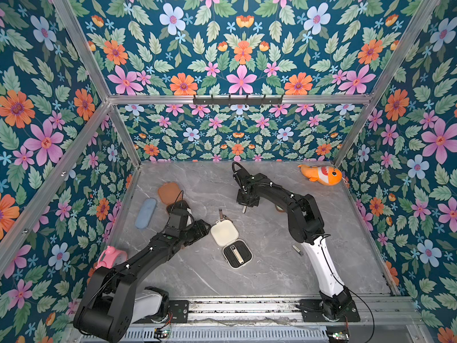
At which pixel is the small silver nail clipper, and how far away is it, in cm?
(295, 248), 90.0 cm
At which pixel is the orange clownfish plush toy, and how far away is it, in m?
(326, 175), 1.058 m
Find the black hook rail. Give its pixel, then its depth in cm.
(211, 101), 93.9 cm
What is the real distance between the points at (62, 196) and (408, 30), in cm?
135.7
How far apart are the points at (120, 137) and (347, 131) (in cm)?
118.9
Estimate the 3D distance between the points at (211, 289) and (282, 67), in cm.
93.1
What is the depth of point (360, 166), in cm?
106.7
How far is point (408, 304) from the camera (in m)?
0.789
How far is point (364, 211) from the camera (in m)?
1.044
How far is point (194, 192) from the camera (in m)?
1.098
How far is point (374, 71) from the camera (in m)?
0.871
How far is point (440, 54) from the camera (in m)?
0.668
